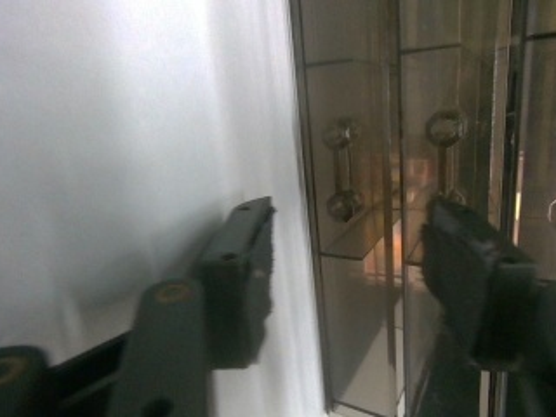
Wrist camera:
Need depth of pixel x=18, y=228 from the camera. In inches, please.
It's roughly 2.6 inches from the lens.
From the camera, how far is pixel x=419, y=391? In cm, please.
It's about 14.5 centimetres away.
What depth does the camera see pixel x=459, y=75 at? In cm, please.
Depth: 10.7 centimetres.
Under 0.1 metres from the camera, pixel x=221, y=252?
yes
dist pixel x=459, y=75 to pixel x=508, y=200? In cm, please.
My estimate is 4.0 centimetres.
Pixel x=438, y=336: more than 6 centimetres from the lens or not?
yes
